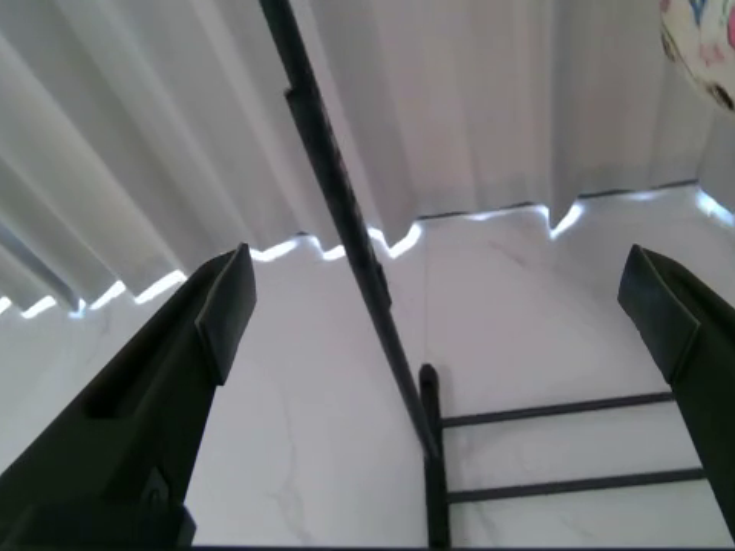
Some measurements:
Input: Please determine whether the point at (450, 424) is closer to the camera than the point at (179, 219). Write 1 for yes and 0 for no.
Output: 1
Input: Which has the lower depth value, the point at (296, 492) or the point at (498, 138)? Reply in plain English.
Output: The nearer one is the point at (296, 492).
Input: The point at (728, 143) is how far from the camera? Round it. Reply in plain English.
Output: It's roughly 112 cm from the lens.
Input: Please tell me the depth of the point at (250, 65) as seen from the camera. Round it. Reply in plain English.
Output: That's 110 cm.
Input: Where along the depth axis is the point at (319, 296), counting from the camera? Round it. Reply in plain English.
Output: The camera is 131 cm from the point at (319, 296).
